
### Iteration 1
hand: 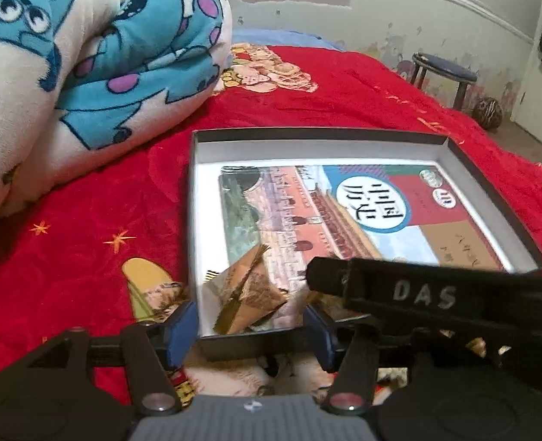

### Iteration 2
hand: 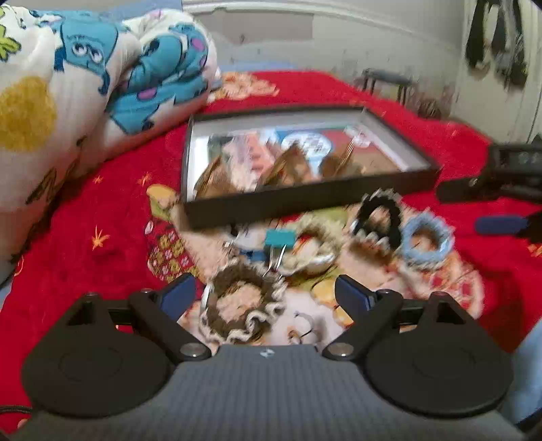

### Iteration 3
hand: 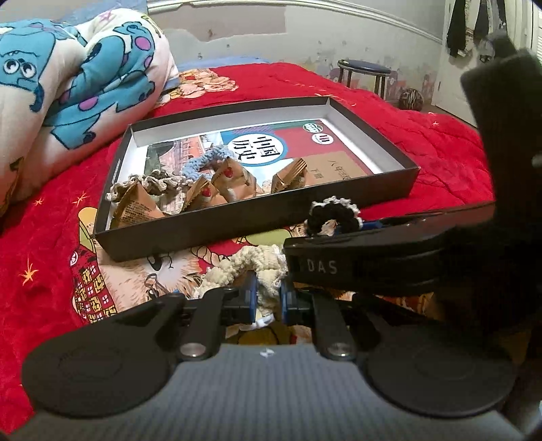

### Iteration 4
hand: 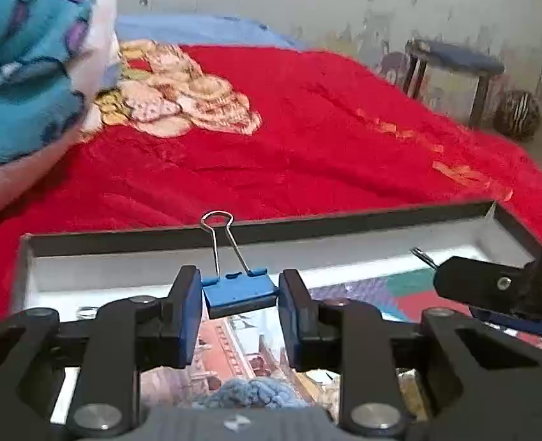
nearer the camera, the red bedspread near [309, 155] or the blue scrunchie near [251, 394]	blue scrunchie
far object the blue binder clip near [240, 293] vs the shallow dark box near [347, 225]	shallow dark box
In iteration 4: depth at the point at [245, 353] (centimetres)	23
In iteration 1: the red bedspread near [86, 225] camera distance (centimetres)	25
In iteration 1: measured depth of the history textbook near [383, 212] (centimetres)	30
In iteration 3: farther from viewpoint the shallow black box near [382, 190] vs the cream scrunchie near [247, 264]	shallow black box
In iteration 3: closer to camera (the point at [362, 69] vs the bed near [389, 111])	bed near [389, 111]
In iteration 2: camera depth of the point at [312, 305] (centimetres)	19
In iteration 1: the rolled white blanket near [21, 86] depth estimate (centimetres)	17
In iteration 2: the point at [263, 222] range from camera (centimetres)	26
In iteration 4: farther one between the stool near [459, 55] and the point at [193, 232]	stool near [459, 55]
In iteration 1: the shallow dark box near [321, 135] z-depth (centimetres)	34
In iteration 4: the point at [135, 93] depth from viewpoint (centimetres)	49
